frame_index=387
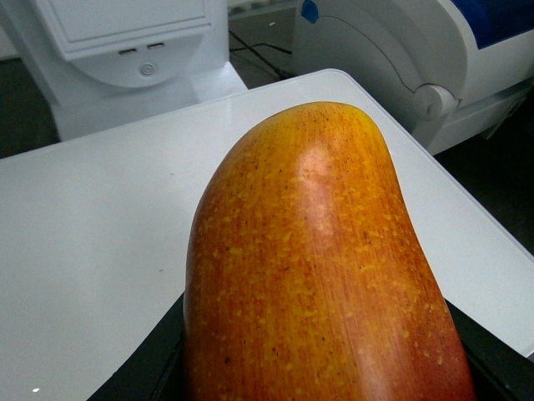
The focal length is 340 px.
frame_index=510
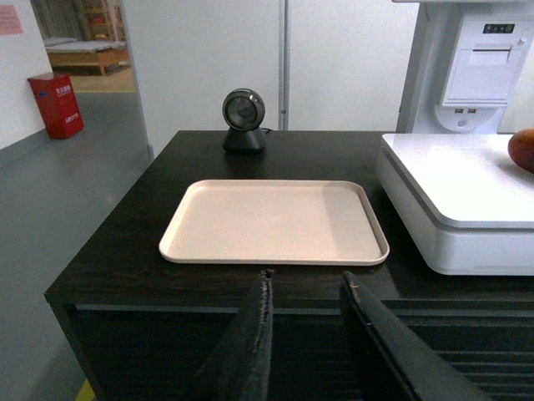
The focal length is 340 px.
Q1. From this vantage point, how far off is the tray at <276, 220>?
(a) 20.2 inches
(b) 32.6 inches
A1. a

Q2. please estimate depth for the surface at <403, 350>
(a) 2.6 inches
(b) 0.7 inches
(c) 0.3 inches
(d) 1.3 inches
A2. a

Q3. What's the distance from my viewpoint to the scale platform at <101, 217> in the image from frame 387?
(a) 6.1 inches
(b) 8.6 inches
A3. b

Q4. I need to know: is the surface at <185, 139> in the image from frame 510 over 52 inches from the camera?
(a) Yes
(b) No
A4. b

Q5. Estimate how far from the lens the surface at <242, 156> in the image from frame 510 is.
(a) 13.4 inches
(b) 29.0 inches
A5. b

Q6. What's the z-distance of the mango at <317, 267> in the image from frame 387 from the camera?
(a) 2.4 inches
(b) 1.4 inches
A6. a

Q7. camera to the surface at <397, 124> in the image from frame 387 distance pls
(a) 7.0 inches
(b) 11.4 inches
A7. b

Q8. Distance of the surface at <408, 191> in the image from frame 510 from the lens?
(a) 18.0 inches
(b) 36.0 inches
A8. a

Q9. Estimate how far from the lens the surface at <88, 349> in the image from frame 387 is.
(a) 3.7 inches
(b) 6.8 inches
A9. b

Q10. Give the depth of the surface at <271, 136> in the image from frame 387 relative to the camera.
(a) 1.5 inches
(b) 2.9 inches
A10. b

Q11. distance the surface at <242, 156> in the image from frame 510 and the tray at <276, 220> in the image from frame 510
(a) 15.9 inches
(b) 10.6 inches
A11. b

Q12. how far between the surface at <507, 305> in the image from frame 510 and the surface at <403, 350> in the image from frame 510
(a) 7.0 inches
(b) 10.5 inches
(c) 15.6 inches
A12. c

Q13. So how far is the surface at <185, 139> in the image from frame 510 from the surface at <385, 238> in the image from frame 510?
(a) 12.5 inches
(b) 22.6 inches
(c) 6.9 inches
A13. b

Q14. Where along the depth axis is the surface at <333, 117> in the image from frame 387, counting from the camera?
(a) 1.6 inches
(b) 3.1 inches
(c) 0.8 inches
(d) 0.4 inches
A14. b

